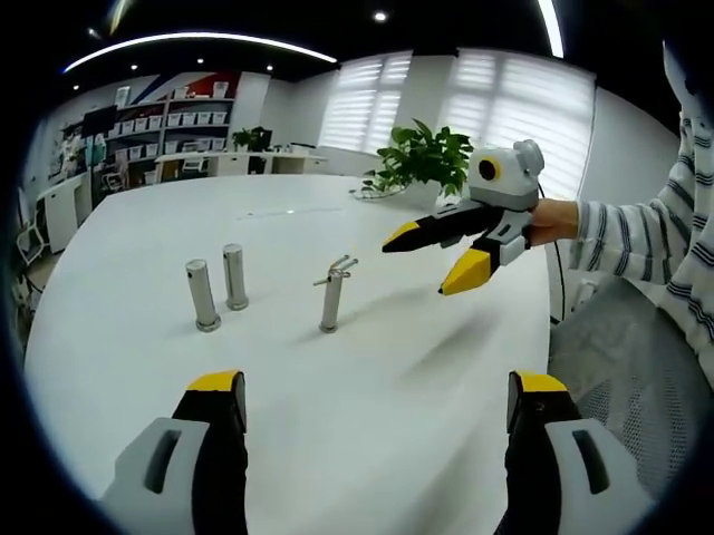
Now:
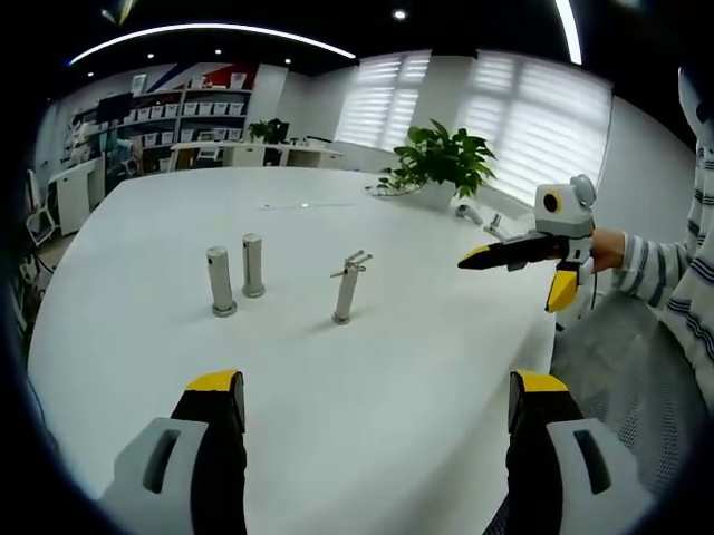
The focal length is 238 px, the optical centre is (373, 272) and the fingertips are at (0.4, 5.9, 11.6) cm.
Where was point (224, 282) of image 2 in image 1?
[206, 295]
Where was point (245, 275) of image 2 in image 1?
[228, 288]
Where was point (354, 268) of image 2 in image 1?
[337, 274]
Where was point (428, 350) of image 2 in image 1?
[421, 355]
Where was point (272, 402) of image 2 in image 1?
[266, 412]
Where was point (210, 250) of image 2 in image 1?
[189, 263]
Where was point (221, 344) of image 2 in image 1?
[207, 359]
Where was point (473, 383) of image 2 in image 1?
[470, 385]
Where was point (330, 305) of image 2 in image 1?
[317, 314]
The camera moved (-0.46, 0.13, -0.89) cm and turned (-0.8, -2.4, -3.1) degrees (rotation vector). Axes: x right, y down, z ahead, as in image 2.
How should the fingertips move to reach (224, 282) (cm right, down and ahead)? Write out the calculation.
Match in image 1: (206, 295)
Lens distortion: too large to triangulate
Depth by eye ≈ 18.3 cm
Right of the camera ≈ -13.4 cm
Down from the camera ≈ 0.9 cm
Offset = (right, down, depth) − fingertips = (-13.4, 0.9, 18.3) − (0.4, 5.9, 11.6) = (-13.8, -5.0, 6.7) cm
Between the fingers? no
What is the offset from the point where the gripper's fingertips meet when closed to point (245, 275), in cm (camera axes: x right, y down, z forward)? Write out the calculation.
Match in image 1: (228, 288)
Lens distortion: too large to triangulate
Depth by eye ≈ 21.9 cm
Right of the camera ≈ -13.1 cm
Down from the camera ≈ 0.3 cm
Offset = (right, down, depth) − fingertips = (-13.1, 0.3, 21.9) − (0.4, 5.9, 11.6) = (-13.5, -5.6, 10.3) cm
Between the fingers? no
